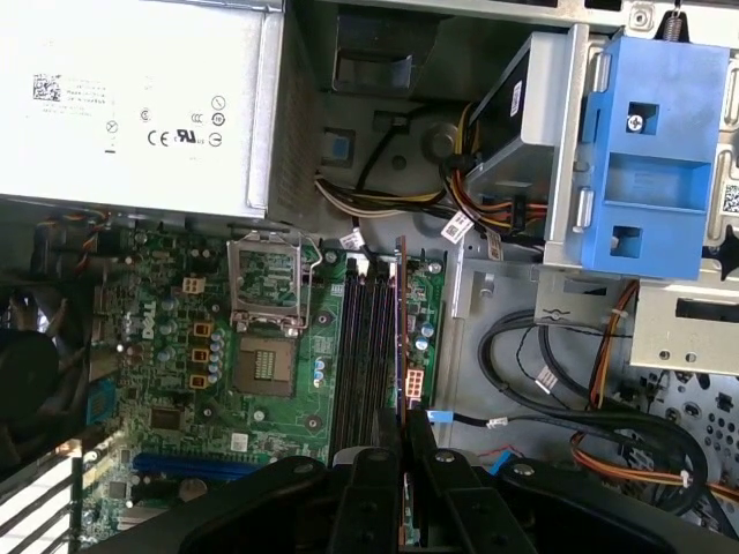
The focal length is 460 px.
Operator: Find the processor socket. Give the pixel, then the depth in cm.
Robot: column 268, row 364, 32.1 centimeters
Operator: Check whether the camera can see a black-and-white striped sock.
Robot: no
